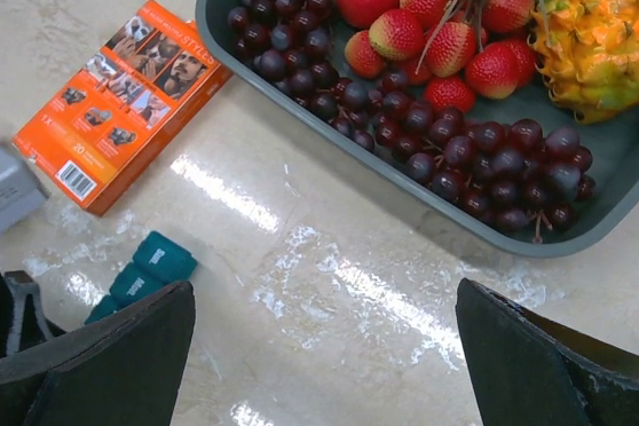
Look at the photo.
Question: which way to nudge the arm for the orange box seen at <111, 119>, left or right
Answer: left

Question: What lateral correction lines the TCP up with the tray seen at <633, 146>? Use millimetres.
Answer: right: 230 mm

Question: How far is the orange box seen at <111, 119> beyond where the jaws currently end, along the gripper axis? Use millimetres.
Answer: about 232 mm

